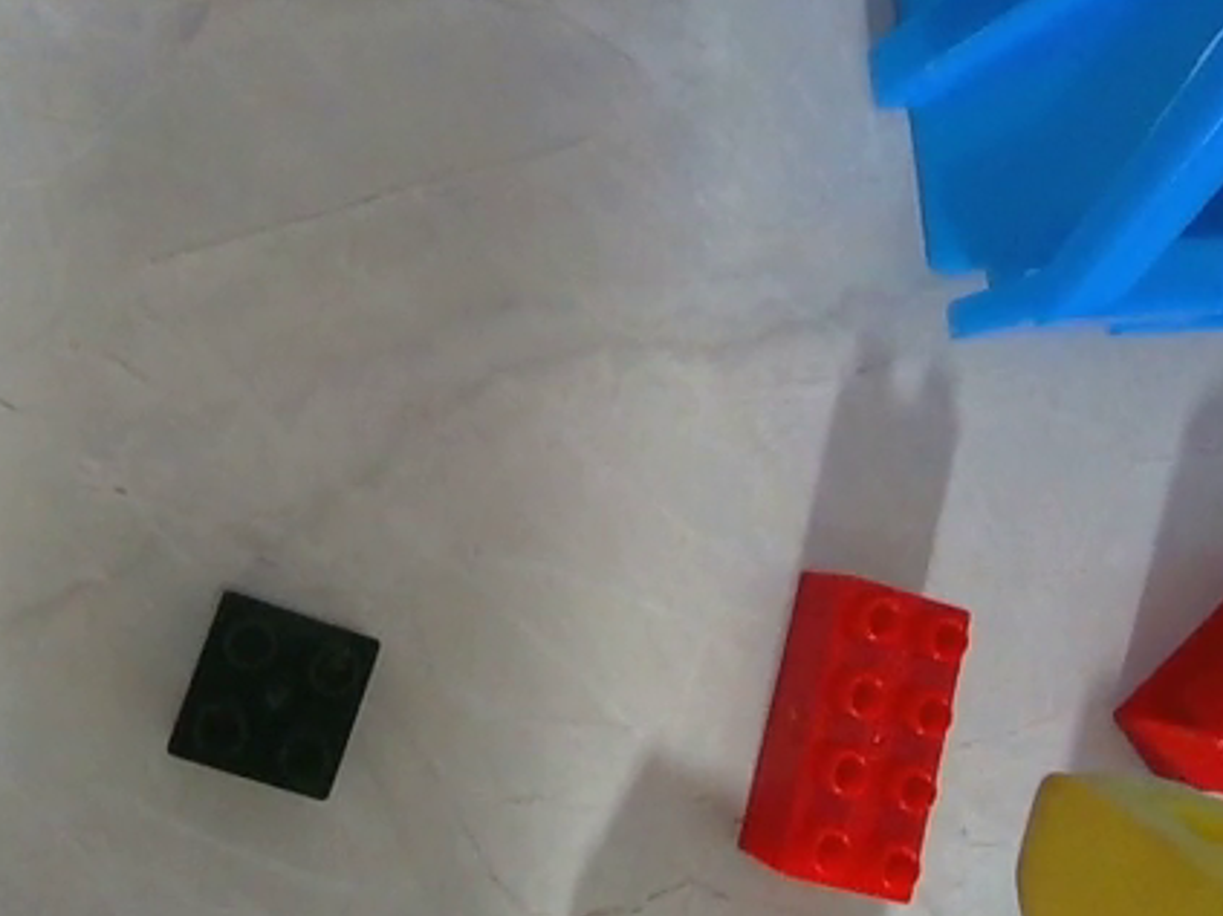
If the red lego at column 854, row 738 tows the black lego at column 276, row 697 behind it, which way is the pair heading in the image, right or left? Right.
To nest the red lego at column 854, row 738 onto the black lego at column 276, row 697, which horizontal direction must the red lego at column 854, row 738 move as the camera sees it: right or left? Left.
